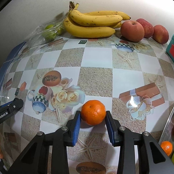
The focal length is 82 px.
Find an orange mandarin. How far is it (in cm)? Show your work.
Location: (93, 111)
Endpoints: (80, 112), (106, 112)
Size in the image = 106 - 80 = 26 px
True size ≈ 3.4 cm
Depth = focal length * true size / size in the image = 82 * 3.4 / 26 = 10.7 cm
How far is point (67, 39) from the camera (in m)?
0.216
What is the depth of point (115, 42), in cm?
18.7
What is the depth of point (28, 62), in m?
0.201
